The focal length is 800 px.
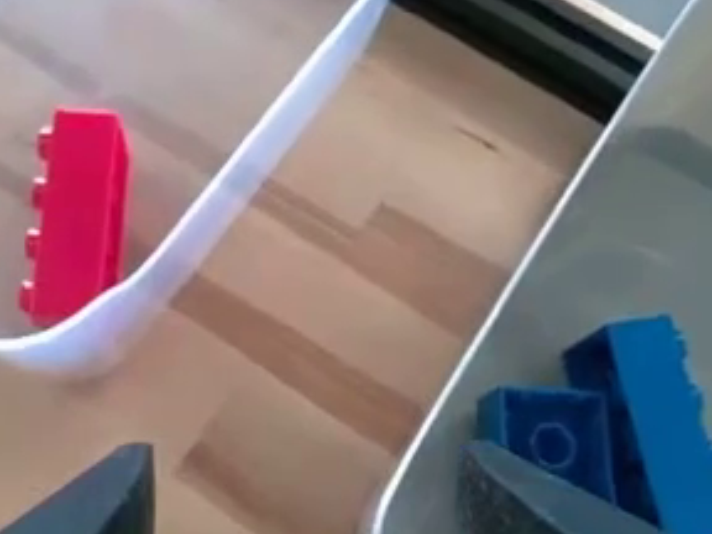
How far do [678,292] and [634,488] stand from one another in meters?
0.081

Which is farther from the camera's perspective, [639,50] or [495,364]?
[639,50]

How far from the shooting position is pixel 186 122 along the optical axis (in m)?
0.279

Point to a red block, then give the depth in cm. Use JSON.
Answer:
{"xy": [80, 213], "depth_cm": 22.5}

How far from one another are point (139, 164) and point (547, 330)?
0.479 ft

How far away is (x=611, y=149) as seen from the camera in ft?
0.955

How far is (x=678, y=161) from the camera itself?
29.5cm

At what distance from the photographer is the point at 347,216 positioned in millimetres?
277

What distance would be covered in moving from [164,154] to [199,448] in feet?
0.333

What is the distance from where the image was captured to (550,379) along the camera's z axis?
0.865 ft

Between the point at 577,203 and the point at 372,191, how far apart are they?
0.226 feet

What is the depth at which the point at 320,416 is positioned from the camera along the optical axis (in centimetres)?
25.2

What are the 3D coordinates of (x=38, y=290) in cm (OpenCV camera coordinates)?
(-9.0, 0.6, 21.7)

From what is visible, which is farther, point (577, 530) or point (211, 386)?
point (211, 386)

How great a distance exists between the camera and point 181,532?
0.760 feet

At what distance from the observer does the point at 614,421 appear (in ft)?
0.770

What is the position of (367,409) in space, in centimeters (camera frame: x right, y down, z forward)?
(0.3, 4.5, 25.5)

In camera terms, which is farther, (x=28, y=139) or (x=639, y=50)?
(x=639, y=50)
